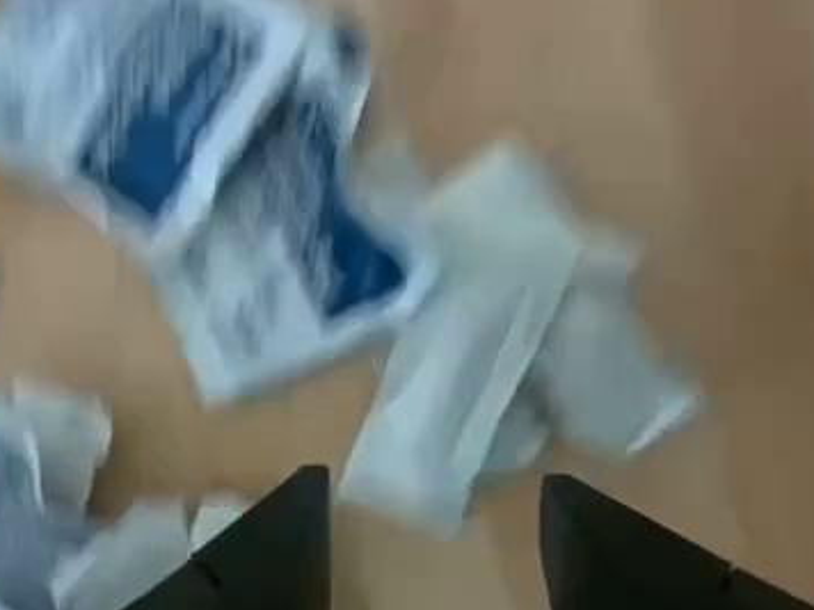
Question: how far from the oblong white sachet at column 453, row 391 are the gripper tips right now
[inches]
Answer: Approximately 0.9 inches

